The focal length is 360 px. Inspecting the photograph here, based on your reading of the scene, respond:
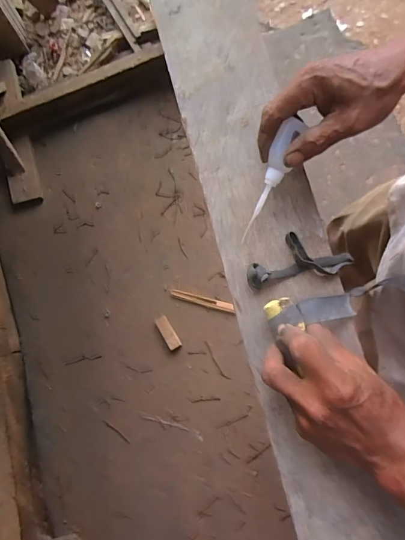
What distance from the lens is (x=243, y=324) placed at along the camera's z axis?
386mm

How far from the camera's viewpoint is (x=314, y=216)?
39.2cm

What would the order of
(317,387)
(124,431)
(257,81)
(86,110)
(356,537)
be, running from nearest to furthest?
1. (317,387)
2. (356,537)
3. (257,81)
4. (124,431)
5. (86,110)

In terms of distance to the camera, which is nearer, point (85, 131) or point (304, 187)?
point (304, 187)

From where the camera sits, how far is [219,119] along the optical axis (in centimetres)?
41.6

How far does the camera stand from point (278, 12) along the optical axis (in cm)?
136.0

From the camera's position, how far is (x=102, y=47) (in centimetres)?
136.3

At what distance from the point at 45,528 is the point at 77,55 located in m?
1.615

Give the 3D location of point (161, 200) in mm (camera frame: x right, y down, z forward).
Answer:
(-142, -243, 1270)

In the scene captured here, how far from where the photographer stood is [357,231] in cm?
65.5

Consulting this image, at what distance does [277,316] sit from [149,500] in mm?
1021

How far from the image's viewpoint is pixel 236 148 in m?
0.410

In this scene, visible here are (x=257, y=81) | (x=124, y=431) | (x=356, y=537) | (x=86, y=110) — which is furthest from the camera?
(x=86, y=110)

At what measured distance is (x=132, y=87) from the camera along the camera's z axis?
4.063ft

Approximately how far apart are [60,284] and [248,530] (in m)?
0.952

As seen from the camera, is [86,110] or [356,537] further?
[86,110]

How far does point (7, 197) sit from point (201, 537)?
4.083 ft

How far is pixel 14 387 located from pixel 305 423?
1.110m

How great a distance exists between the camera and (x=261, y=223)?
39.5 cm

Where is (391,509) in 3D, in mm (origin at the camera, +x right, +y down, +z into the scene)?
(180, 228, 346)

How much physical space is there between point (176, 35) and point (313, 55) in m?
1.140

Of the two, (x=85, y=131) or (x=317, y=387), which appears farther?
(x=85, y=131)

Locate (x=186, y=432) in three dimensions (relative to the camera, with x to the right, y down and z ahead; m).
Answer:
(-0.050, 0.505, 1.132)
